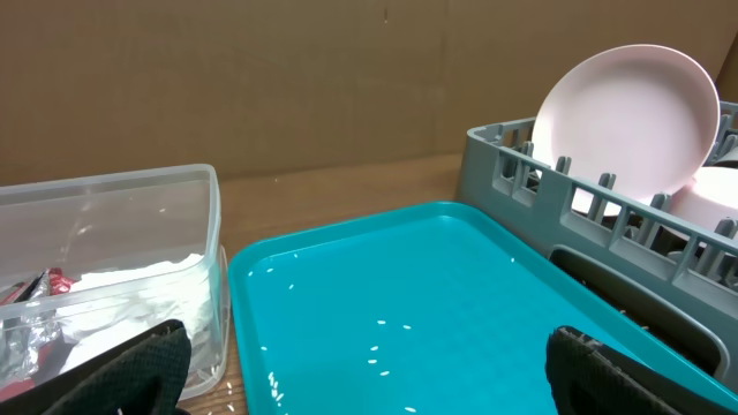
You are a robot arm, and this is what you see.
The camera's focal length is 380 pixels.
Robot, how far forward along the approach axis is the smooth teal plastic serving tray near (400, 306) from your fingertips?
=> 8 inches
Relative to the hand, does the smooth teal plastic serving tray fall on the left or right?
=> right
